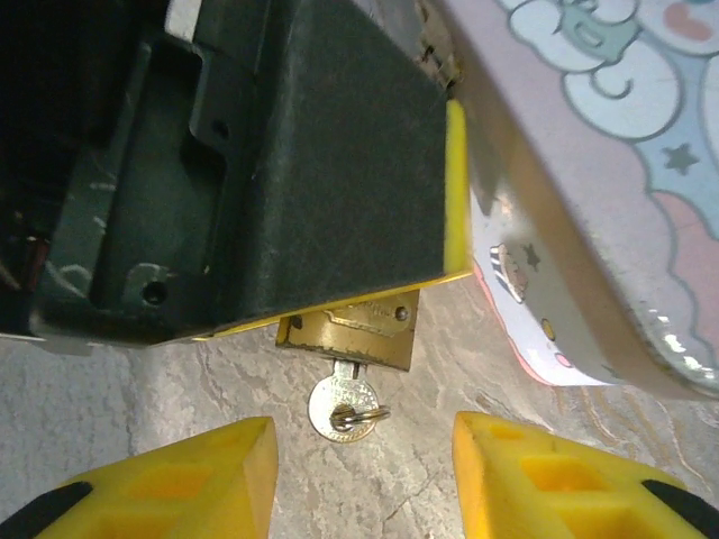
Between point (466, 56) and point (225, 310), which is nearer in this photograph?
point (225, 310)

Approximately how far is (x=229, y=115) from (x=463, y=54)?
0.154 ft

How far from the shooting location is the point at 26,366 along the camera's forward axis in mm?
147

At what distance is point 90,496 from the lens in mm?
62

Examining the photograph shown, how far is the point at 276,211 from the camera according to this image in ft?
0.197

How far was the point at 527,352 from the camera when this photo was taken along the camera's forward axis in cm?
12.5

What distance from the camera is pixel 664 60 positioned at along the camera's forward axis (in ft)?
0.250

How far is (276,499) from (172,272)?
0.101m

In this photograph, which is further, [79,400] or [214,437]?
[79,400]

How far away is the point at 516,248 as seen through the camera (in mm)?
98

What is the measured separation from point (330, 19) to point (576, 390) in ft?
0.412

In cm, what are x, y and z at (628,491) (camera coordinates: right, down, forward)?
(3.7, 3.1, 6.1)

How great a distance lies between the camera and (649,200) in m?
0.068

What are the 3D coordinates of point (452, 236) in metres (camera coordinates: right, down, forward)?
(0.016, -0.006, 0.078)

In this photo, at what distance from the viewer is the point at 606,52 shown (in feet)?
0.254

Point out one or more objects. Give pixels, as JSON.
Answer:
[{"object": "key", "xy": [343, 408]}, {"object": "padlock", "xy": [353, 335]}]

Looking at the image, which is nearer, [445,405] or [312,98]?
[312,98]

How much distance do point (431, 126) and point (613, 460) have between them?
64mm
